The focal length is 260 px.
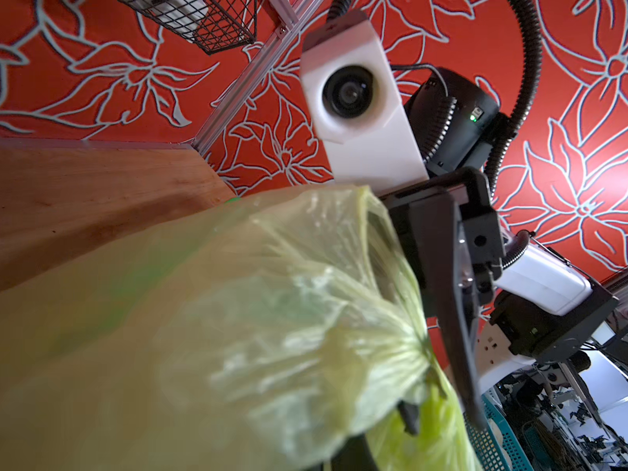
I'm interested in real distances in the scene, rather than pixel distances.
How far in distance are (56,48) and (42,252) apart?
242 millimetres

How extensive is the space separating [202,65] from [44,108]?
0.271 m

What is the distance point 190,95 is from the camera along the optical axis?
0.588 metres

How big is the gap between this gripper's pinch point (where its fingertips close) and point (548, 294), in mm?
337

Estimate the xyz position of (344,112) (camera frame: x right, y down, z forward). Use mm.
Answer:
(15, -55, 123)

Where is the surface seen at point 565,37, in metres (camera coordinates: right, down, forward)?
(0.531, -0.391, 0.513)

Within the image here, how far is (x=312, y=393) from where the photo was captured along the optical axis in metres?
0.077

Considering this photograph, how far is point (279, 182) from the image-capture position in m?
0.750

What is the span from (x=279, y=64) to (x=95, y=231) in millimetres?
536

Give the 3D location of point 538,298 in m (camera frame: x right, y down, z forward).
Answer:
(0.268, 0.070, 0.300)

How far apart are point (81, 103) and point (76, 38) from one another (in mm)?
99

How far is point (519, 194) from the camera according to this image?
2.002 ft

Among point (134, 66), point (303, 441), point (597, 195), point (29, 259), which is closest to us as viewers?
point (303, 441)

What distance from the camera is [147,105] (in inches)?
20.66

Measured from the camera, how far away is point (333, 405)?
0.242ft

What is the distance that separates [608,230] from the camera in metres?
0.592

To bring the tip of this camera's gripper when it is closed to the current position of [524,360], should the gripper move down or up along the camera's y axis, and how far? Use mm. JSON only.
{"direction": "down", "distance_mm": 118}

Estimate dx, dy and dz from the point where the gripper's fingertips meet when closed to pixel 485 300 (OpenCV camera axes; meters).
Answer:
(0.090, -0.014, 0.046)

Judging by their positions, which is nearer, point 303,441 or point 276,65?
point 303,441

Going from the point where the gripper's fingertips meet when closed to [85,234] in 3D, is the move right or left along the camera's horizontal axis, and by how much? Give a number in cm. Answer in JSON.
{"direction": "left", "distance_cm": 30.6}

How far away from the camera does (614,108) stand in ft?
1.723

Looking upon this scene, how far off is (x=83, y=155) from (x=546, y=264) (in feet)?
2.173

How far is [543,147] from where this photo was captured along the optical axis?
575 millimetres

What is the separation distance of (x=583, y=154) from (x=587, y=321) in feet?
1.539

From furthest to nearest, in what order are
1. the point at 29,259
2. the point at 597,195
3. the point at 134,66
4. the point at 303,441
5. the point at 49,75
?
the point at 597,195 > the point at 134,66 > the point at 49,75 > the point at 29,259 > the point at 303,441

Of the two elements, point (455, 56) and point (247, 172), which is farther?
point (247, 172)

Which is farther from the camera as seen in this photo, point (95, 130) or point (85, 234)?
point (95, 130)
